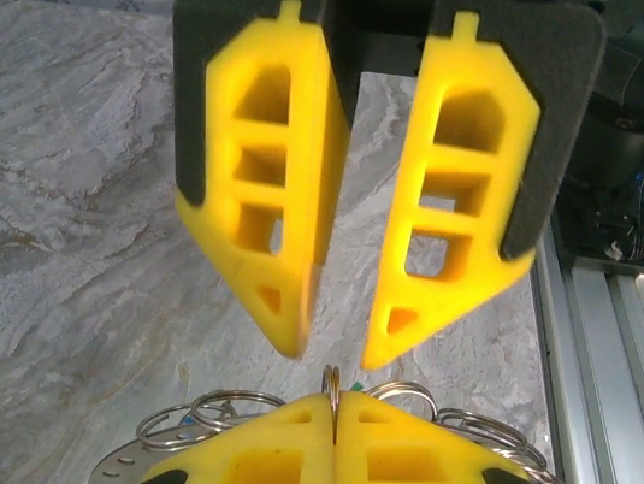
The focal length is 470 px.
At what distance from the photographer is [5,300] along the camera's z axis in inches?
11.48

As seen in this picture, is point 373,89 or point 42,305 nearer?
point 42,305

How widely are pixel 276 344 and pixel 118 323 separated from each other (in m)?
0.221

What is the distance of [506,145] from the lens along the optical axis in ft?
0.248

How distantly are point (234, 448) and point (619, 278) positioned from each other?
328 millimetres

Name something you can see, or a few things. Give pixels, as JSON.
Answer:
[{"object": "keyring", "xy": [165, 443]}]

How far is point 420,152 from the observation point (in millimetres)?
78

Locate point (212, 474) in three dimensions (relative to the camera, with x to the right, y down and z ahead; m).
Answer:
(-0.015, 0.031, 0.063)

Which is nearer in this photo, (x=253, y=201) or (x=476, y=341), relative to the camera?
(x=253, y=201)

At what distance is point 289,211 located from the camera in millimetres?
85

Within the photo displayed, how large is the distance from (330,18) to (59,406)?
249mm

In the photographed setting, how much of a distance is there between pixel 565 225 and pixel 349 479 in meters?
0.328

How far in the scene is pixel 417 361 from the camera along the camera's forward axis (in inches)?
10.59

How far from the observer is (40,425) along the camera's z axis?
23.9 cm

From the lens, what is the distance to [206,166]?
86 mm

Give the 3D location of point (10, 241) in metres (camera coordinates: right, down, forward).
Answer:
(-0.216, 0.000, 0.326)

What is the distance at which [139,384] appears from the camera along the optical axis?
25.5cm

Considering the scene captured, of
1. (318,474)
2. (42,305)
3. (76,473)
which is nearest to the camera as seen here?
(318,474)
